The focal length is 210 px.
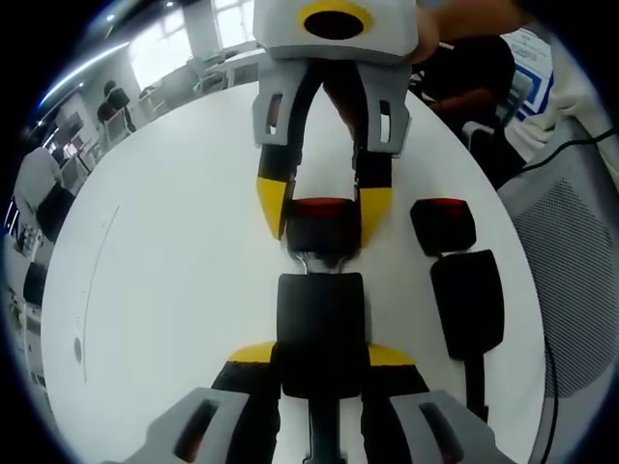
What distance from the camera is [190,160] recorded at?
0.233m

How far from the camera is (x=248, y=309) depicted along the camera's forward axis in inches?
5.42

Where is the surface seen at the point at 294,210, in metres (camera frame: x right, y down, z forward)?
(-0.017, -0.026, 0.146)

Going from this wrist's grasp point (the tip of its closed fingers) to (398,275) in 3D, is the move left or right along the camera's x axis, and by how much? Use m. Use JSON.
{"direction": "right", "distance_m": 0.058}

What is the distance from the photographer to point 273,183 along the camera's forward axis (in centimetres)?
12.8

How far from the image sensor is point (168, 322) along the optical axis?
0.131 metres

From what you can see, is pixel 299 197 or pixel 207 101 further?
pixel 207 101

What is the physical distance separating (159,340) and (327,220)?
17.4cm

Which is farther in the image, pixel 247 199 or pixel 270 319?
pixel 247 199

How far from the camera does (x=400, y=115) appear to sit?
0.100 meters

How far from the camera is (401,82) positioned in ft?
0.287

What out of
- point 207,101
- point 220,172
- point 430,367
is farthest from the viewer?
point 207,101

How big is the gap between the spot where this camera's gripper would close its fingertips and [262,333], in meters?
0.044

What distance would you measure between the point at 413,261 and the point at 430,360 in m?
0.078

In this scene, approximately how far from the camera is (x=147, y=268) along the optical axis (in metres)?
0.155

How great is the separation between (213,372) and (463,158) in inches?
14.66

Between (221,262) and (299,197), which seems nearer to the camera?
(221,262)

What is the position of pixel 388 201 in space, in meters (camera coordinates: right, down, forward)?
(0.047, -0.030, 0.129)

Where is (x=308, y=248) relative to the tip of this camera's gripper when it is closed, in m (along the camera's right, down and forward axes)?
(-0.010, -0.057, 0.023)

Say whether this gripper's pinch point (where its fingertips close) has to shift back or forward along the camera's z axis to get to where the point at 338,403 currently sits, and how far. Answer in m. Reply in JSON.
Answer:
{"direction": "back", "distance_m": 0.029}

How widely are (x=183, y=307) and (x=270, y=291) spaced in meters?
0.079

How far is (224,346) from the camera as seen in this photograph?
124mm

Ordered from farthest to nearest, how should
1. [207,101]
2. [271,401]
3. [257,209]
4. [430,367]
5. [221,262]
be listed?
[207,101]
[257,209]
[221,262]
[430,367]
[271,401]

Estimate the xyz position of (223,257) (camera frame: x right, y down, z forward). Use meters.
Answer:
(-0.078, 0.010, 0.158)

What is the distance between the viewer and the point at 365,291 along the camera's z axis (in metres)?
0.142

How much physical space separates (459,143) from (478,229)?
17.5 cm

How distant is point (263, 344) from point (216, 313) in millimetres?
60
